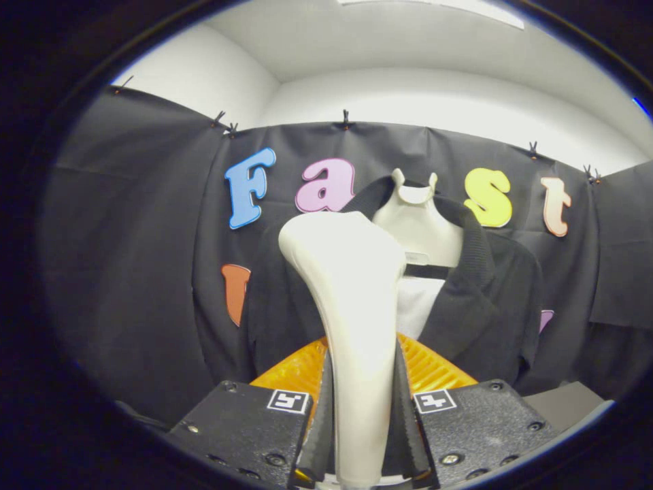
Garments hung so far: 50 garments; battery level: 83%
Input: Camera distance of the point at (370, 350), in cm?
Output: 10.0cm
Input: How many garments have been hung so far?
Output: So far, 50 garments have been hung.
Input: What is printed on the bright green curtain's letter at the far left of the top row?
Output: The curtain is black; the letter is a blue F.
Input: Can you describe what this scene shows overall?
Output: A gripper with black and orange parts holds a smooth white object in front of a dark garment. Behind it, black cloth is clipped up as a backdrop and decorated with colorful letters. A white wall and ceiling are visible above the cloth.
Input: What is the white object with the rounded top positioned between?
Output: It is between the two jaws of the gripper.
